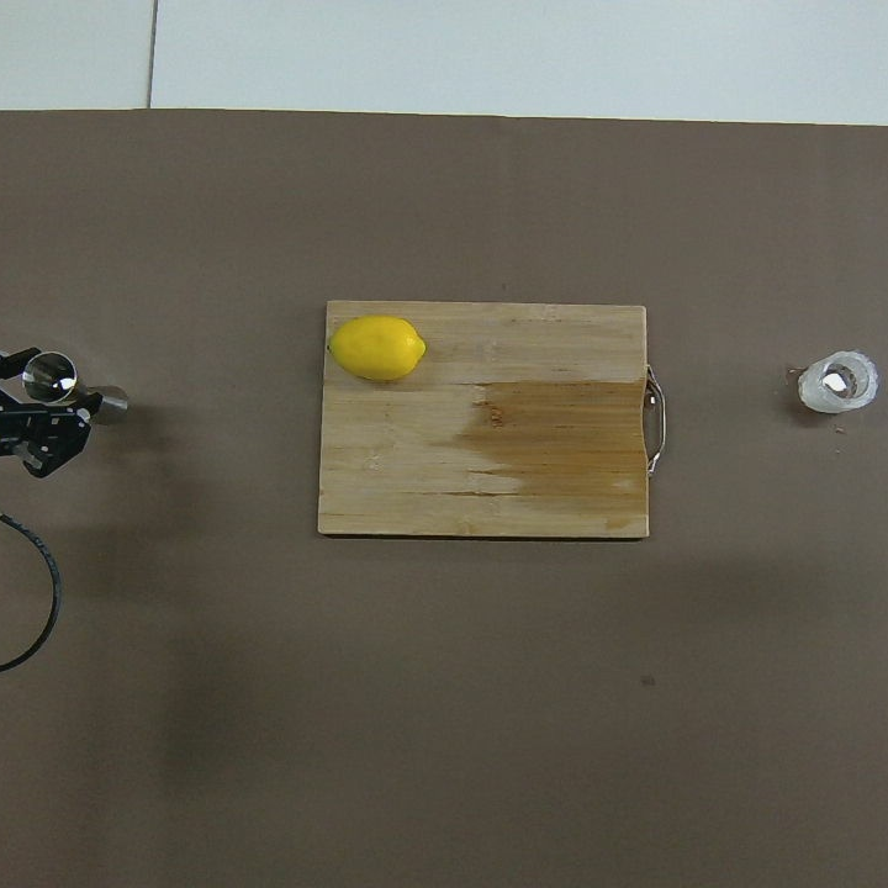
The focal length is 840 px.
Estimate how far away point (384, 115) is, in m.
0.930
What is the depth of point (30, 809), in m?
0.818
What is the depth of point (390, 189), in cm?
92.5
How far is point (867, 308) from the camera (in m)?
0.899
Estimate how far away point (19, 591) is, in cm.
85.0
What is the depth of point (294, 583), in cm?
85.8
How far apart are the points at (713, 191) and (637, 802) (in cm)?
64.6
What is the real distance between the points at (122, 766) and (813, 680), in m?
0.689
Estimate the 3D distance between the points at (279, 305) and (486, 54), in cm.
36.5
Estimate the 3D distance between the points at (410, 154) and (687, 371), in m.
0.384
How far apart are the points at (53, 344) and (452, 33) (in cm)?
55.0
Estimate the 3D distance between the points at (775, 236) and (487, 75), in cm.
36.4
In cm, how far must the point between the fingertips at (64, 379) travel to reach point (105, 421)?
9.6
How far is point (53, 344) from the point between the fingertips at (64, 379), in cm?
12.7
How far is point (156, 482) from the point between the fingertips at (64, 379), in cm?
13.7
